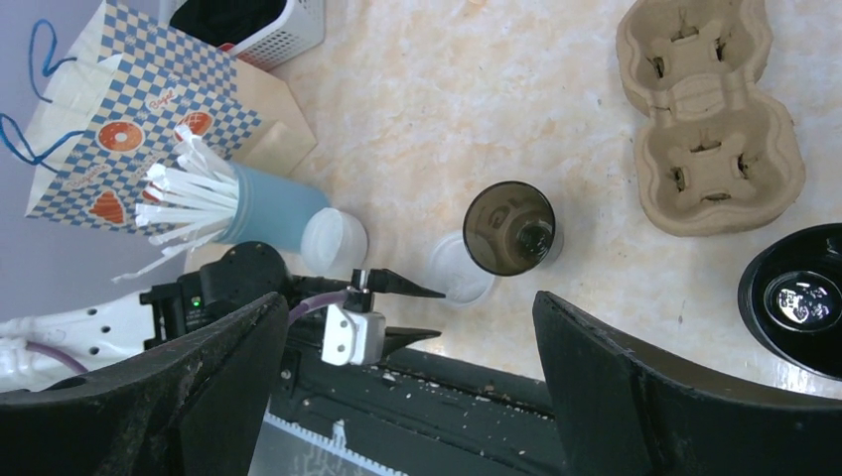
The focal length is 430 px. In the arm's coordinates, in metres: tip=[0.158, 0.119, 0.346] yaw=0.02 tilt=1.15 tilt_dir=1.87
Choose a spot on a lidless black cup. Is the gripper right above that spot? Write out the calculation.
Lidless black cup: pixel (795, 296)
Where the gripper would land: (587, 319)
Gap right in the picture ≈ 0.158 m
Gap up in the picture ≈ 0.016 m
Picture right, in the arm's axes = (cos(yaw), sin(yaw)) = (cos(0.02), sin(0.02)) = (1.000, 0.020)
Picture up, in the arm's axes = (-sin(yaw), cos(yaw)) = (-0.020, 1.000)
Move = gap right × picture right + gap up × picture up = 0.158 × (1.000, 0.020) + 0.016 × (-0.020, 1.000) = (0.158, 0.019) m
Goal = tip + move = (0.158, 0.119) + (0.158, 0.019) = (0.316, 0.138) m
Distance to move = √(0.158² + 0.019²) = 0.159 m
Lined up (within 0.02 m)? 0.159 ≥ 0.02, so no
